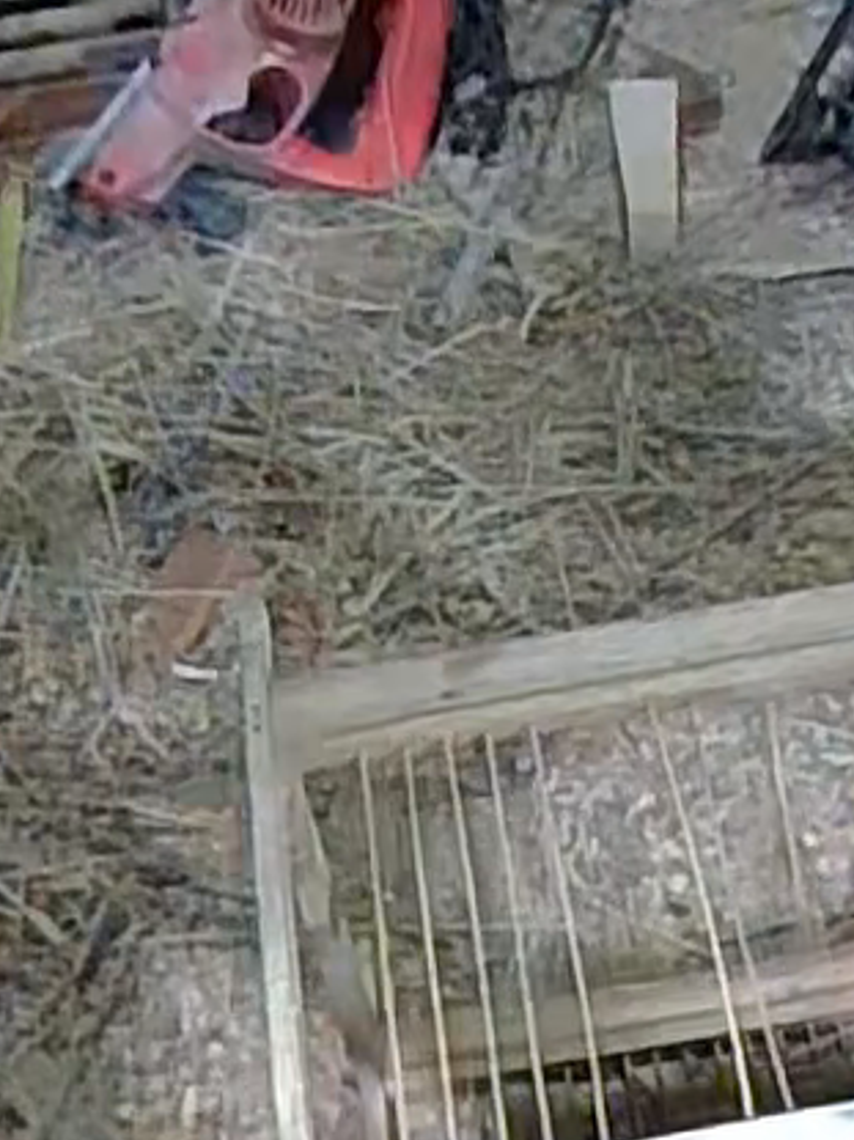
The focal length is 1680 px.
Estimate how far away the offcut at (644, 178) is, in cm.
97.5
